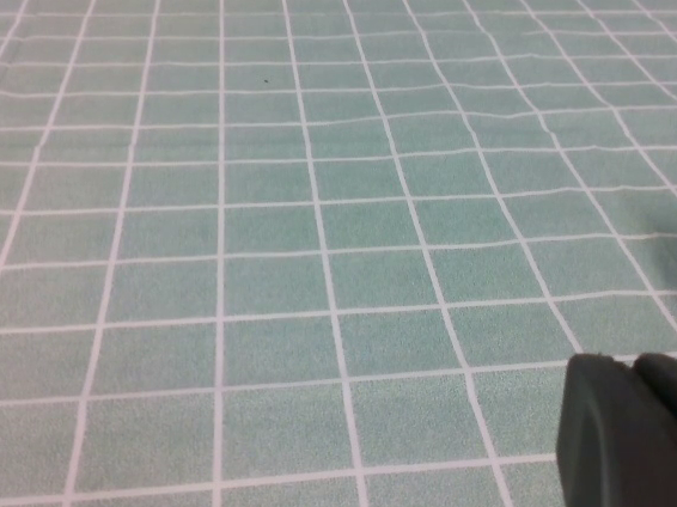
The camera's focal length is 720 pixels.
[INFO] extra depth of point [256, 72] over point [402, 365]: 17.7 cm
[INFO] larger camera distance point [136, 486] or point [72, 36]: point [72, 36]
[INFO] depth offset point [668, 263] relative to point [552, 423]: 6.0 cm
